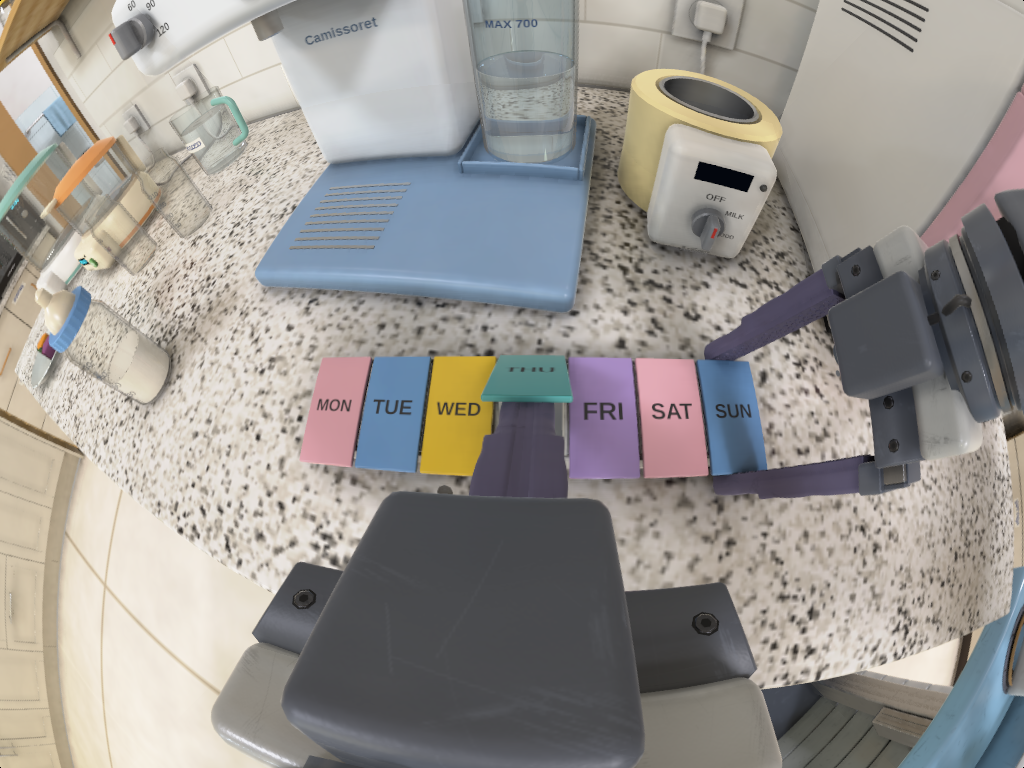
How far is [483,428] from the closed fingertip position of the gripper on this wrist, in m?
0.043

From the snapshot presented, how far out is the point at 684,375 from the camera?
0.677ft

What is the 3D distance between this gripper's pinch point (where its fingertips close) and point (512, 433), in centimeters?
3.9

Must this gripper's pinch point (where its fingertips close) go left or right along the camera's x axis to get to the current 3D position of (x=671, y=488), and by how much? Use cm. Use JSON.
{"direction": "right", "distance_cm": 8.6}

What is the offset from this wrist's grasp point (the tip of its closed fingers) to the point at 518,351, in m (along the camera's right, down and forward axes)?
(-0.003, -0.033, 0.083)

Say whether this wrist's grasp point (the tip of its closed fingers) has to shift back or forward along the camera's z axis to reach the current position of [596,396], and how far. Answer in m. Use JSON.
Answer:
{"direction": "forward", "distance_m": 0.037}

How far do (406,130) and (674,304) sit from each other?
275mm

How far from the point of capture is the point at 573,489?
21.3 cm

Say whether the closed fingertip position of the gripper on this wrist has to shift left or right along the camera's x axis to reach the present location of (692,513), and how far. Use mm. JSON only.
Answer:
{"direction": "right", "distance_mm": 98}

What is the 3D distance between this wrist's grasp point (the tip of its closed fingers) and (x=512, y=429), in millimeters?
36

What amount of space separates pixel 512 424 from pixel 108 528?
230.1cm

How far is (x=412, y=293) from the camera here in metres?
0.268

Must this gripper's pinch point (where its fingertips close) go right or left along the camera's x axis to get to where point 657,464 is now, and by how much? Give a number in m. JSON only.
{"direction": "right", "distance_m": 0.068}

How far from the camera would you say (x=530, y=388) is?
0.527 ft

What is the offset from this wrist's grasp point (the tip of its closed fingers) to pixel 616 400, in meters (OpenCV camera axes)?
(0.049, -0.003, 0.035)

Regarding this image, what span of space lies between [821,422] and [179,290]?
632 mm

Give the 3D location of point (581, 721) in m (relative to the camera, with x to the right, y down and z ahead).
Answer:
(0.005, 0.026, 0.021)

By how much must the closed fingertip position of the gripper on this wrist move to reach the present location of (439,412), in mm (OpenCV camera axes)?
(-47, 4, 39)

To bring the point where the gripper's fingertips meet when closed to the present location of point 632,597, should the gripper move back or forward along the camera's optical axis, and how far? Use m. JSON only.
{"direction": "back", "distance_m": 0.113}

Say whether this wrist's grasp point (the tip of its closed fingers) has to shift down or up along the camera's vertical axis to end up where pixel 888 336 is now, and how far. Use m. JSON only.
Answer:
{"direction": "up", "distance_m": 0.026}
